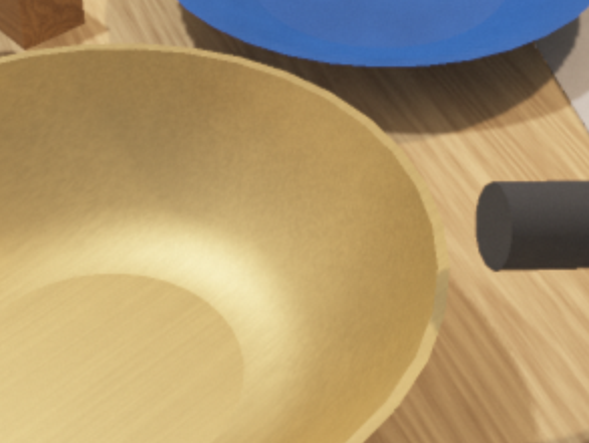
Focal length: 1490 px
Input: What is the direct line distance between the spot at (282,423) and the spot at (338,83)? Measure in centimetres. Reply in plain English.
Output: distance from the spot at (282,423) to the spot at (338,83) is roughly 16.2 cm
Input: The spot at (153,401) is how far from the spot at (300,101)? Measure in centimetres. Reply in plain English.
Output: The direct distance between the spot at (300,101) and the spot at (153,401) works out to 9.8 cm.
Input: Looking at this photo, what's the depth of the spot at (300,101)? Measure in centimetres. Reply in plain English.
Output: The z-distance from the camera to the spot at (300,101) is 43.8 cm.
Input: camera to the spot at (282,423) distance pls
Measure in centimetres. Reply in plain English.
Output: The camera's distance to the spot at (282,423) comes out to 39.7 cm.
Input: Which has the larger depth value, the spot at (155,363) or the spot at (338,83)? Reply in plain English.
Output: Ranking the spot at (155,363) and the spot at (338,83) by depth, the farther comes out as the spot at (338,83).
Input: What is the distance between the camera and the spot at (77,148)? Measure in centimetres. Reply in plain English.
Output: The distance from the camera to the spot at (77,148) is 45.6 cm.
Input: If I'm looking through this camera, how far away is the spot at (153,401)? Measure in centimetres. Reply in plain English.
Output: In this image, the depth of the spot at (153,401) is roughly 40.8 cm.
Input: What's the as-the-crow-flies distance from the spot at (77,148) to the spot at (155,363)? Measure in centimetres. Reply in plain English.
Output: A string stretched from the spot at (77,148) to the spot at (155,363) would measure 7.8 cm.
